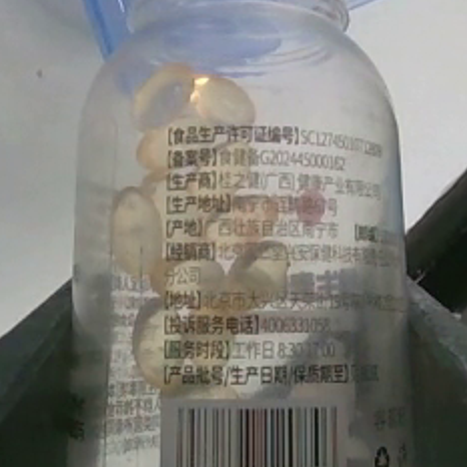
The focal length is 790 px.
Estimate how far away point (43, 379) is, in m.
0.098
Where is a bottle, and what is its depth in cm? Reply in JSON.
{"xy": [239, 453], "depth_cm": 9.7}
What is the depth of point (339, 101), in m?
0.115
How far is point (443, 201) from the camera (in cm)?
24.4
